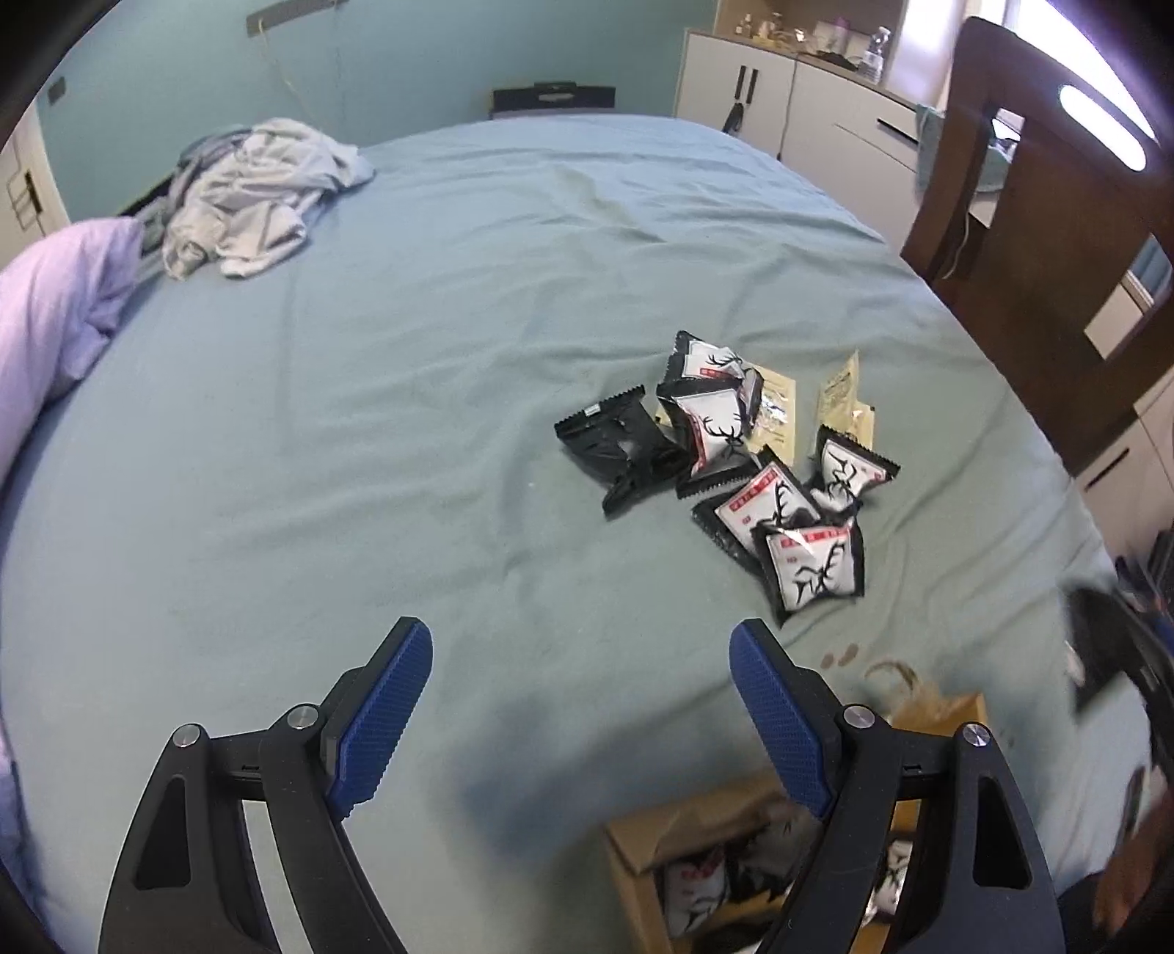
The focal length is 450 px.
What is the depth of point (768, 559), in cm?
21.3
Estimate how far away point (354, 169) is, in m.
0.41
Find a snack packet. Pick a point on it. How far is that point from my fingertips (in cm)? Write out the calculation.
Where the fingertips would meet: at (581, 618), depth ≈ 13.1 cm
Snack packet: at (613, 435), depth ≈ 23.8 cm
Forward = object depth − fingertip depth = 23.8 − 13.1 = 10.7 cm
Right of the fingertips ≈ 1.7 cm
Down from the fingertips ≈ -6.9 cm
Distance = √(forward² + right² + down²) = √(10.7² + 1.7² + (-6.9)²) = 12.8 cm
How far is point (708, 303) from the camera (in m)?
0.33
